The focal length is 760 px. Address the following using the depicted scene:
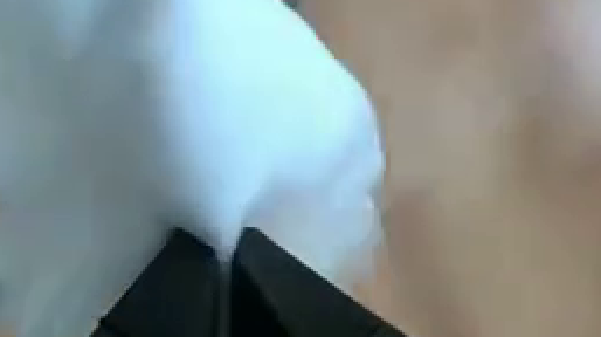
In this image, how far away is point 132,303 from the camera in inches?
3.09

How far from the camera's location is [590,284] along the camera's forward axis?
0.331m

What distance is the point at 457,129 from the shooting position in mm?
317

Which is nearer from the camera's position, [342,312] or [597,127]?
[342,312]

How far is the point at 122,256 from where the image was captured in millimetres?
113

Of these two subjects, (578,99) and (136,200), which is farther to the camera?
(578,99)

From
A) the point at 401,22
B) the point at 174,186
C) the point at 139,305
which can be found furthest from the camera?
the point at 401,22

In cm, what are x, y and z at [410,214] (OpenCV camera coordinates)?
(4.0, 1.7, 30.4)

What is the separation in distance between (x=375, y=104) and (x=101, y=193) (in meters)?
0.195

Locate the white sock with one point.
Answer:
(132, 108)

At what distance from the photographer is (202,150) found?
0.110 m

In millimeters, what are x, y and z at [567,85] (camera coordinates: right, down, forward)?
(108, -35, 339)

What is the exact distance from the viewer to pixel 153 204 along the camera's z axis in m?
0.110

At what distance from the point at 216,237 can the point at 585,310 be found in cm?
26.3

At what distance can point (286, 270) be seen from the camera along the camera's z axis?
91mm

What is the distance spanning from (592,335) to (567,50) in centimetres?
11.6

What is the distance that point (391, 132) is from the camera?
30.5cm
